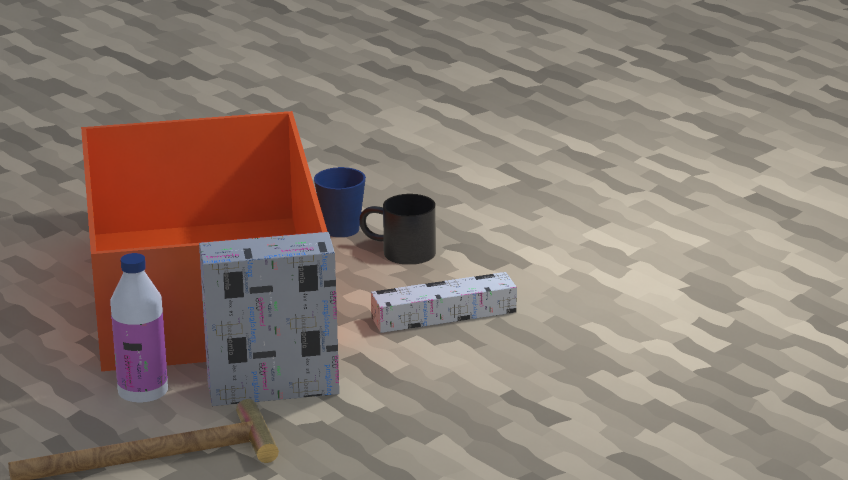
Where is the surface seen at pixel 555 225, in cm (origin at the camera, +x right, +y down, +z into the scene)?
(19.1, -2.1, 324.6)

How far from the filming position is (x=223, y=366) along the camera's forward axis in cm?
277.9

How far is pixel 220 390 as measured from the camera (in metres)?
2.793

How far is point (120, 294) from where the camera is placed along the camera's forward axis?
9.054ft

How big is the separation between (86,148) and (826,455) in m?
1.103

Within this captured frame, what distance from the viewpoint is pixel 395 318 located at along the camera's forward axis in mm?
2962

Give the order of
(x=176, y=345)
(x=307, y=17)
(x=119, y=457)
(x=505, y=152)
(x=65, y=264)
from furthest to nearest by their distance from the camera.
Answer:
(x=307, y=17) > (x=505, y=152) > (x=65, y=264) > (x=176, y=345) > (x=119, y=457)

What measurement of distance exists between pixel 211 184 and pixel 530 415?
0.695 metres

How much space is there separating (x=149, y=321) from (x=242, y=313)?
0.118 metres

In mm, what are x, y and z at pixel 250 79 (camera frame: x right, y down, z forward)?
(-291, -269, 3749)

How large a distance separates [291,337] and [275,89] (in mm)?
1007

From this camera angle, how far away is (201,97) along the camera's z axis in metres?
3.682

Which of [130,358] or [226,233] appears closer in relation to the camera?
[130,358]

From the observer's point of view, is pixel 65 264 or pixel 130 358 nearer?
pixel 130 358

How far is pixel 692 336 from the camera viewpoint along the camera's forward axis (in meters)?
2.949

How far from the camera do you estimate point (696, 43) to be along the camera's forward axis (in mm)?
3872

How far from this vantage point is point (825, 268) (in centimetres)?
311.7

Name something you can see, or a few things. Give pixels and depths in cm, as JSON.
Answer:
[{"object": "box", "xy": [443, 302], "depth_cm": 297.2}]
